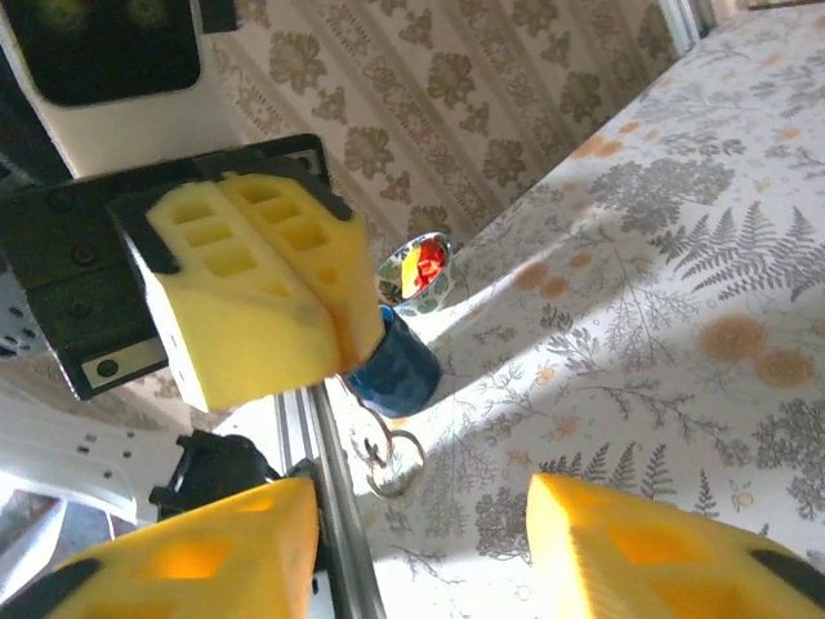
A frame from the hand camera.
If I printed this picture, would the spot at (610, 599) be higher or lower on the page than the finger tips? In the picture, the spot at (610, 599) appears lower than the finger tips.
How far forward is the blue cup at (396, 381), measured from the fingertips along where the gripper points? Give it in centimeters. Approx. 33.6 cm.
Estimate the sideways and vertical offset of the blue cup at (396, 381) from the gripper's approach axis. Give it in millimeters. Go 17 mm to the left and 192 mm down.
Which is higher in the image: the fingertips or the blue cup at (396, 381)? In the image, the blue cup at (396, 381) appears higher than the fingertips.
